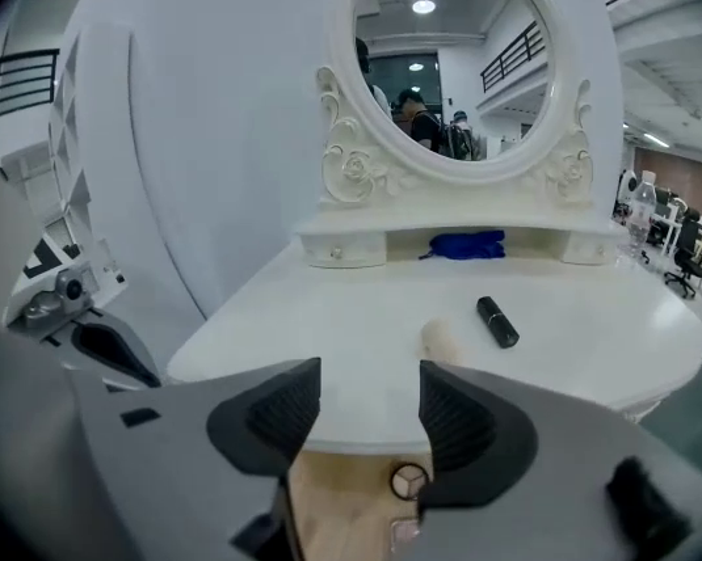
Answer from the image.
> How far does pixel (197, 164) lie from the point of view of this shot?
Pixel (197, 164) has a depth from the camera of 49.4 cm.
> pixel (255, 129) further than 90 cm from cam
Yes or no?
no
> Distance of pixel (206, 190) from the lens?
The distance between the lens and pixel (206, 190) is 54.1 cm.
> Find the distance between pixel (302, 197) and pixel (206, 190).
The distance from pixel (302, 197) to pixel (206, 190) is 36.0 cm.
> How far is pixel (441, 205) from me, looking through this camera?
The depth at pixel (441, 205) is 38.6 cm.
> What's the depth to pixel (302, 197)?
Looking through the camera, pixel (302, 197) is about 48.6 cm away.
